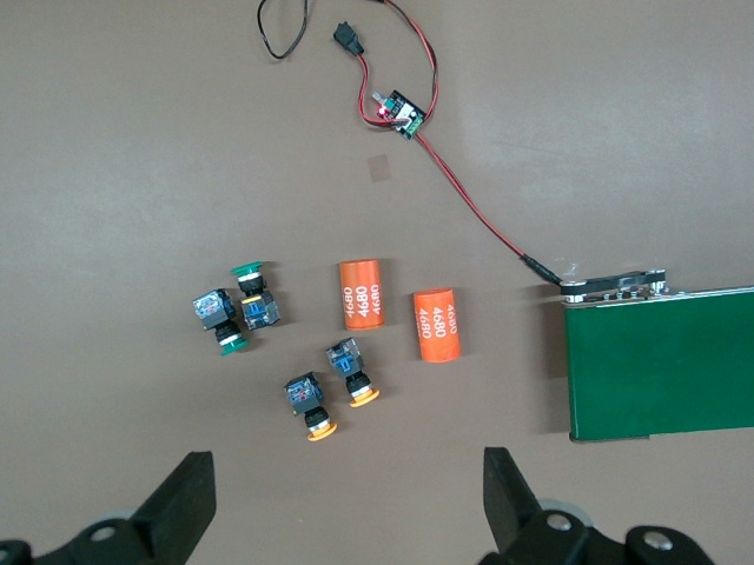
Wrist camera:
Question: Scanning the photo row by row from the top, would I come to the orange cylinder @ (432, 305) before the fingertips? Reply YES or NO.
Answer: YES.

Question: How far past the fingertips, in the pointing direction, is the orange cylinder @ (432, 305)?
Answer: Around 35.5 cm to go.

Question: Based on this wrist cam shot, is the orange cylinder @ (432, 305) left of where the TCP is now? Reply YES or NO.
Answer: NO

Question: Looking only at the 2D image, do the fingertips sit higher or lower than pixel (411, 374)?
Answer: The fingertips are lower in the 2D image.

